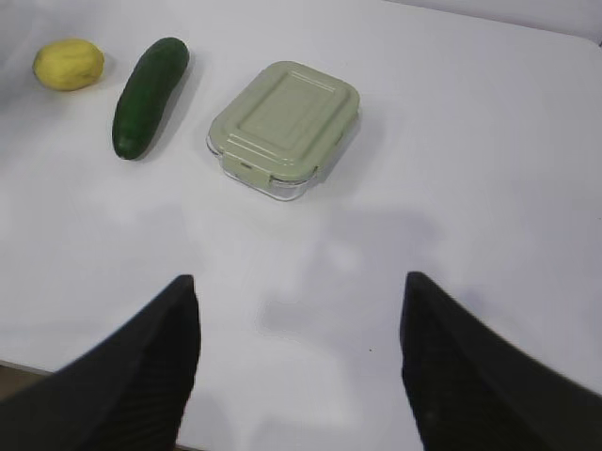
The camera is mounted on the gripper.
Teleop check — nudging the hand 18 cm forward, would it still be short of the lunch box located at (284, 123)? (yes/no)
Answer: yes
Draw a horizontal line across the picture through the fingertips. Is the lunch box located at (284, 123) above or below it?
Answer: above
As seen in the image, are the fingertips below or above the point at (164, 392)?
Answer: above
